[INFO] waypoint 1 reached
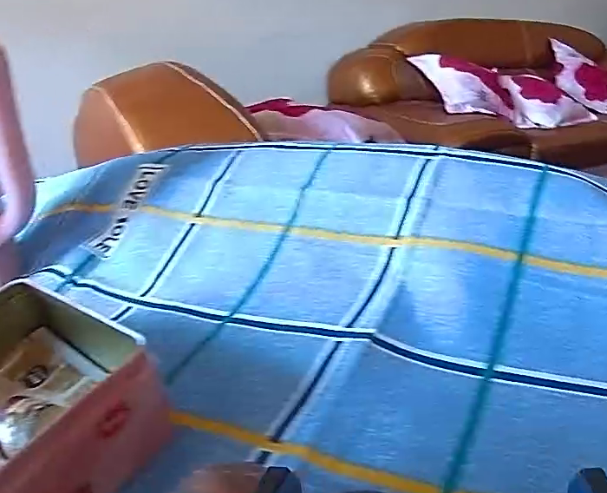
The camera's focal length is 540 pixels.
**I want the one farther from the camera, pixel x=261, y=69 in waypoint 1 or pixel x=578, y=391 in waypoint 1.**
Of pixel x=261, y=69 in waypoint 1 and pixel x=578, y=391 in waypoint 1, the camera is farther from pixel x=261, y=69 in waypoint 1.

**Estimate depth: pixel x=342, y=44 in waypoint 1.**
The depth at pixel x=342, y=44 in waypoint 1 is 250.1 cm.

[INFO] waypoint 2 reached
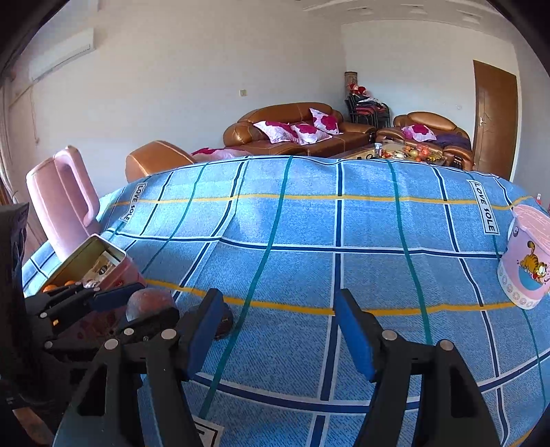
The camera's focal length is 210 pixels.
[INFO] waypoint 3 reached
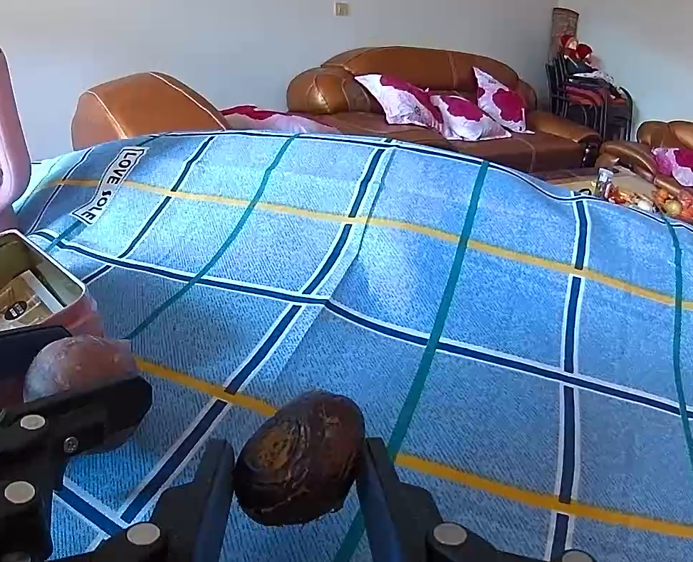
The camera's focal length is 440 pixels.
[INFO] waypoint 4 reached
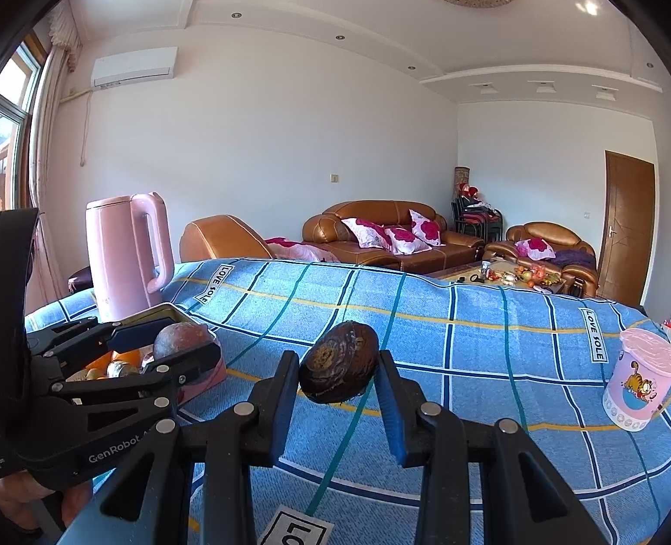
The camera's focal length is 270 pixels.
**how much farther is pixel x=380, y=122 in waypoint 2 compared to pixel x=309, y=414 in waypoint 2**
From the viewpoint, pixel x=380, y=122 in waypoint 2 is farther than pixel x=309, y=414 in waypoint 2 by approximately 283.7 cm.

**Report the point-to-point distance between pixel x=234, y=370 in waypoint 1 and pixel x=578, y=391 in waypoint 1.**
In the real scene, pixel x=234, y=370 in waypoint 1 and pixel x=578, y=391 in waypoint 1 are separated by 17.0 cm, point to point.

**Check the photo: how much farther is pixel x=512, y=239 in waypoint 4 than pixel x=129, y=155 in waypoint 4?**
The distance from the camera to pixel x=512, y=239 in waypoint 4 exceeds that to pixel x=129, y=155 in waypoint 4 by 143.0 cm.

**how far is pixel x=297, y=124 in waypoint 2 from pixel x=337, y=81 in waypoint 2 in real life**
The direct distance between pixel x=337, y=81 in waypoint 2 and pixel x=297, y=124 in waypoint 2 works out to 184.3 cm.

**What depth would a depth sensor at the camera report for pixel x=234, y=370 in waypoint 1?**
The camera sees pixel x=234, y=370 in waypoint 1 at a depth of 26.7 cm.

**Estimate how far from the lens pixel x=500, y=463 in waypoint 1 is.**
In camera coordinates, pixel x=500, y=463 in waypoint 1 has a depth of 18.6 cm.

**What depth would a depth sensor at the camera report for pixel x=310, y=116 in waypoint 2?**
Seen from the camera, pixel x=310, y=116 in waypoint 2 lies at a depth of 256.6 cm.

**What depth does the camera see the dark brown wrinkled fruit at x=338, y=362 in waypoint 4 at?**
The dark brown wrinkled fruit at x=338, y=362 in waypoint 4 appears at a camera distance of 10.5 cm.

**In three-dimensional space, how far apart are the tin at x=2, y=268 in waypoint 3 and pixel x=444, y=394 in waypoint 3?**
The 3D distance between the tin at x=2, y=268 in waypoint 3 and pixel x=444, y=394 in waypoint 3 comes to 29.6 cm.

